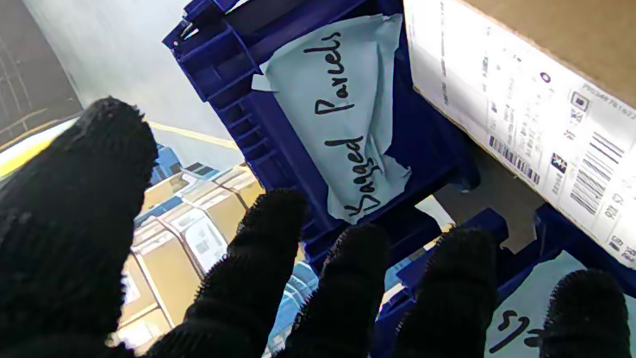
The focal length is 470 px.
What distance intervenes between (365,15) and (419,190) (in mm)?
123

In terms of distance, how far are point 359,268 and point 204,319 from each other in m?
0.045

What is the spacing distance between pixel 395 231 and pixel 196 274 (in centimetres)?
28.3

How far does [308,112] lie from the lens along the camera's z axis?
307 millimetres

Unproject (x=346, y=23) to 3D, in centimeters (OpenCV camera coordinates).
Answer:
(1.7, -9.4, 28.2)

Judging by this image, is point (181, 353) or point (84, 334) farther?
point (181, 353)

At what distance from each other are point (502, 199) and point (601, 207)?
0.190 metres

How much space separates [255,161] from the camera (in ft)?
0.984

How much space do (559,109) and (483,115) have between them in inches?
1.82

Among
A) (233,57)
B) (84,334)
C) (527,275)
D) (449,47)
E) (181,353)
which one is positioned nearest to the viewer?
(84,334)

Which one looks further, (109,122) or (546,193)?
(546,193)

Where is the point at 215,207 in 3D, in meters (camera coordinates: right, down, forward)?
(-0.127, 0.034, 0.572)

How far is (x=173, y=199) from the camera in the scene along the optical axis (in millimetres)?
583

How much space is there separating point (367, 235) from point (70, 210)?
9.2cm

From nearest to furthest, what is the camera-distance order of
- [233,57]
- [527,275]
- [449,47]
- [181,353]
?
1. [181,353]
2. [449,47]
3. [527,275]
4. [233,57]

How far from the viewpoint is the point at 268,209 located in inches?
5.31

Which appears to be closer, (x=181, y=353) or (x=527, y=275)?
(x=181, y=353)

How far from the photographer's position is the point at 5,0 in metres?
0.767

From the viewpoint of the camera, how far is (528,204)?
0.327 meters

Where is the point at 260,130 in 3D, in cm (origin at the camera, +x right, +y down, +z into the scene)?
(-3.7, -3.1, 29.6)

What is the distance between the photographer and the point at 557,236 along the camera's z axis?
0.256 metres

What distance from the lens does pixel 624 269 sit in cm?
23.1

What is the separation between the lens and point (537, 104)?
170 millimetres
